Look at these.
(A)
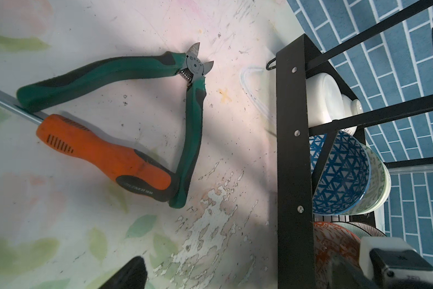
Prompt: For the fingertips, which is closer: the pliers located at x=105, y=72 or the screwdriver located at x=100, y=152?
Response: the screwdriver

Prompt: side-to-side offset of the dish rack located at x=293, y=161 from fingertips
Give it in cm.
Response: right 8.2 centimetres

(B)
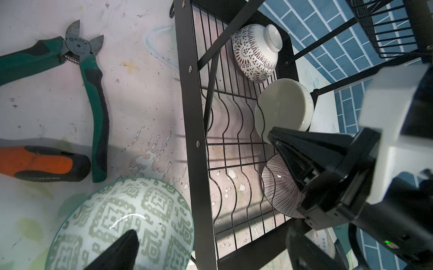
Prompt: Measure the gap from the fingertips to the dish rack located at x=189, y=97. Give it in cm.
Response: 15.7 centimetres

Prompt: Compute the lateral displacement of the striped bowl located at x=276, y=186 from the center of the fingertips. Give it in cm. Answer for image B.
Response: right 14.0 centimetres

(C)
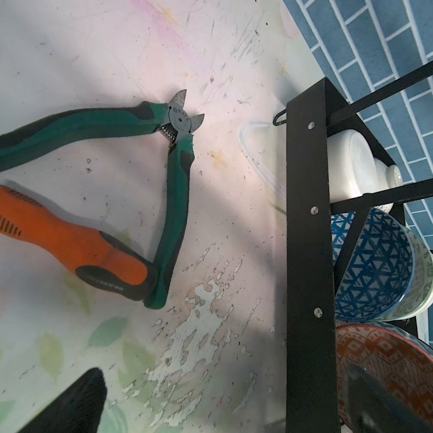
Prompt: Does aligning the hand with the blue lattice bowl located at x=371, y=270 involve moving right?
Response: yes

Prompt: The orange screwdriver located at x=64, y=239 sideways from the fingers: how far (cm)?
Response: left 8.6 centimetres

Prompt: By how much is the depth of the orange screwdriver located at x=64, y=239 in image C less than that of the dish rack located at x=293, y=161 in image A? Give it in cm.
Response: 11.8 centimetres

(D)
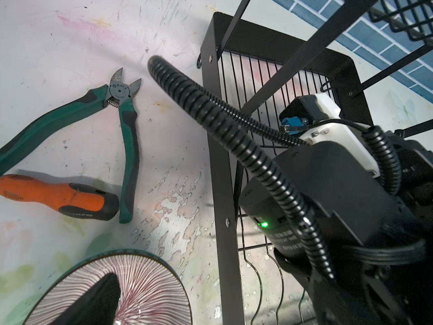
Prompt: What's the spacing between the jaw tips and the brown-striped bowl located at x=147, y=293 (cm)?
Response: 12.3 centimetres

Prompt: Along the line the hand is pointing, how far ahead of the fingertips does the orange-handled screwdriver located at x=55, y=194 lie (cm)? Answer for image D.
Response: 9.3 centimetres

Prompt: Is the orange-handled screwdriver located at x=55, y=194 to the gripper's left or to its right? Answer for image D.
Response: left

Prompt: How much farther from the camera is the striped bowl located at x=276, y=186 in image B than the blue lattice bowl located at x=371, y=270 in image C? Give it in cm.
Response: 7.1 centimetres

